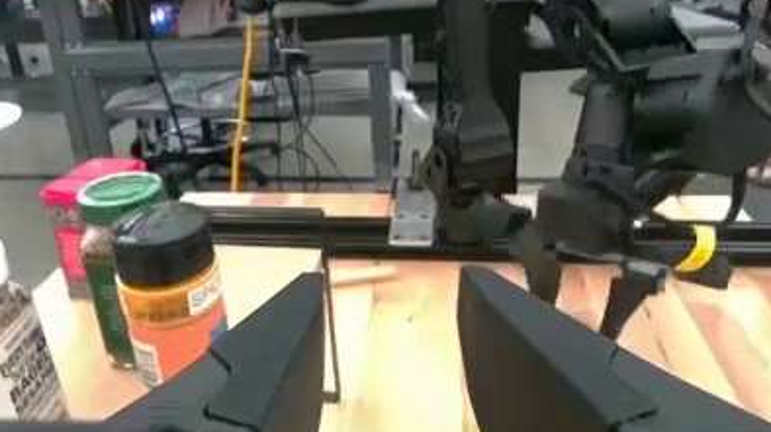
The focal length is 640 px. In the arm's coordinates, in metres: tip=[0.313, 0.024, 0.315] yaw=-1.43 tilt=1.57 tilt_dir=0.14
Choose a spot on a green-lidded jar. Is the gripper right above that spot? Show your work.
Green-lidded jar: at (122, 192)
Where the gripper would land: below the picture
Offset right in the picture ≈ -0.134 m
Offset up in the picture ≈ 0.224 m
Picture right, in the arm's axes = (cos(yaw), sin(yaw)) = (cos(-1.43), sin(-1.43)) = (0.140, -0.990)
Picture up, in the arm's axes = (-sin(yaw), cos(yaw)) = (0.990, 0.140)
Move = offset right × picture right + offset up × picture up = -0.134 × (0.140, -0.990) + 0.224 × (0.990, 0.140) = (0.203, 0.164) m
New position = tip + move = (0.313, 0.024) + (0.203, 0.164) = (0.516, 0.188) m
Length of the move = √(0.203² + 0.164²) = 0.261 m
Lined up (within 0.02 m)? 0.261 ≥ 0.02, so no
